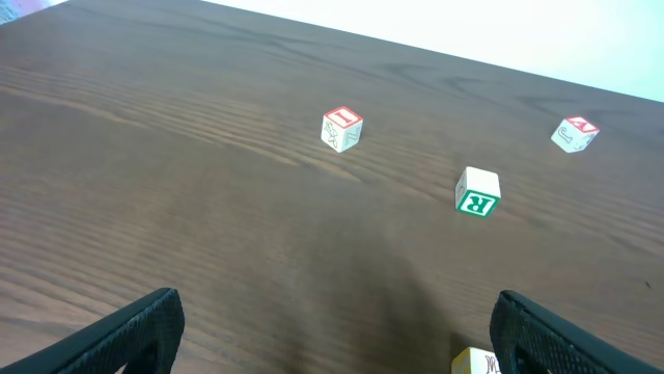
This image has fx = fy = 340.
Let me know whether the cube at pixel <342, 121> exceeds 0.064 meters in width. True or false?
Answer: false
